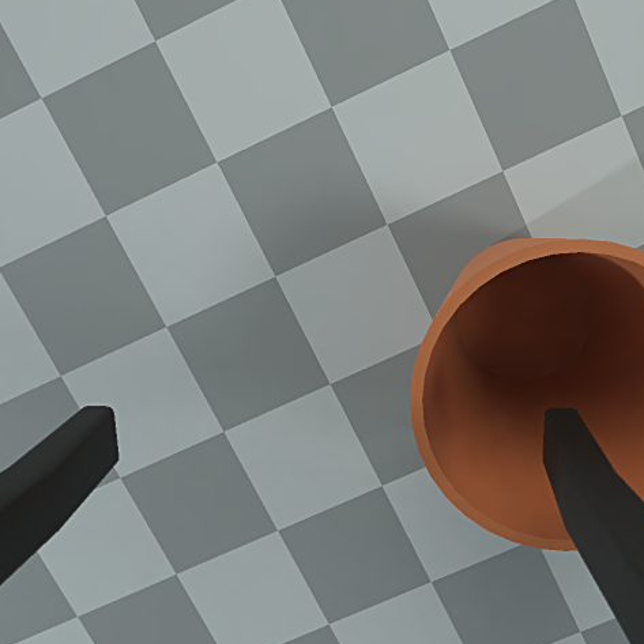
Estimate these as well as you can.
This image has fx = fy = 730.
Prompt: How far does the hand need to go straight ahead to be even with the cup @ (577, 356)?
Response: Roughly 94 mm ahead of the tips.

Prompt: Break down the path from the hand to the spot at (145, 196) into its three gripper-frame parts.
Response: You'd move 77 mm to the left, 42 mm up and 104 mm forward.

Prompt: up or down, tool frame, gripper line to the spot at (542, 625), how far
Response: Moving 128 mm down aligns it.

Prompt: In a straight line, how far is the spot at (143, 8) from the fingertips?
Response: It's 167 mm.

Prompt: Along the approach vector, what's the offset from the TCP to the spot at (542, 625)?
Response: Looks like 92 mm.

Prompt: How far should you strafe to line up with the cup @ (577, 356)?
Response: Probably 77 mm to the right.

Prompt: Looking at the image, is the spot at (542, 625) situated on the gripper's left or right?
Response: Looks like right.

